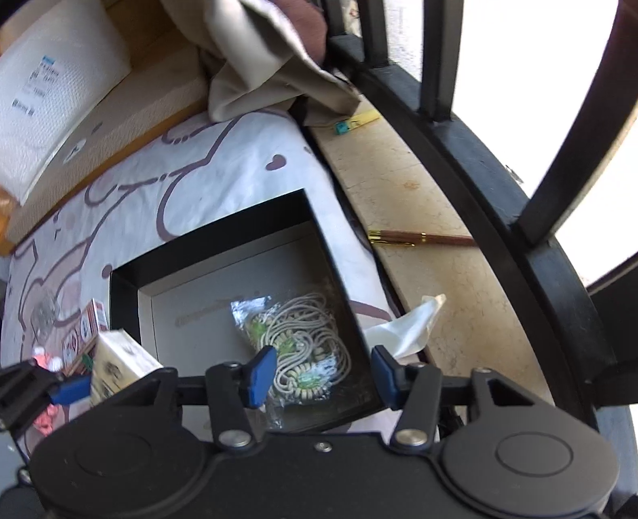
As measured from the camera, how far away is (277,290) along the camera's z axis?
26.8 cm

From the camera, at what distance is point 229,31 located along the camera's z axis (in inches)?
10.49

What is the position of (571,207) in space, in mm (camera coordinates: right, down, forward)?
(154, -35, 134)

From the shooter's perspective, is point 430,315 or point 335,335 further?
point 430,315

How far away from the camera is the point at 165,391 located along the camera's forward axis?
72 millimetres

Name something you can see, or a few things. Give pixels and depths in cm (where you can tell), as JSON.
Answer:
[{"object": "card pack", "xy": [91, 324], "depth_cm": 26.8}, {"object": "pen", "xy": [420, 238], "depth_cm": 32.0}, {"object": "bed", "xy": [238, 166], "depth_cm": 34.9}, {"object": "curtain", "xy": [271, 69], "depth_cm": 33.4}, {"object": "ledge", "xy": [420, 191], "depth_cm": 35.5}, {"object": "bagged coiled cord", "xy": [303, 349]}]

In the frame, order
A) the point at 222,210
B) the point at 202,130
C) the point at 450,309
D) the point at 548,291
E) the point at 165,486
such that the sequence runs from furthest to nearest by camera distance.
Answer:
1. the point at 202,130
2. the point at 222,210
3. the point at 450,309
4. the point at 548,291
5. the point at 165,486

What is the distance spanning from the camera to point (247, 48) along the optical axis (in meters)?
0.294

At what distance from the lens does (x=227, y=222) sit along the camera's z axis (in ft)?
0.808

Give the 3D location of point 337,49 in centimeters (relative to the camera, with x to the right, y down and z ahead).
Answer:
(2.4, -30.3, 35.5)

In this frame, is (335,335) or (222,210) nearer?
(335,335)

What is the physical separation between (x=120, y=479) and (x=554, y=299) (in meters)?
0.246

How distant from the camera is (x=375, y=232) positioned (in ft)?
1.105

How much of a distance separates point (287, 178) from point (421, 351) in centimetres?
23.9

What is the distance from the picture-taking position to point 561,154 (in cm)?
11.8

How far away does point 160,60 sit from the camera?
1.542 feet

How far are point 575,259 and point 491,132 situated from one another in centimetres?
14.3

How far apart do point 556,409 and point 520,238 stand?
177 millimetres
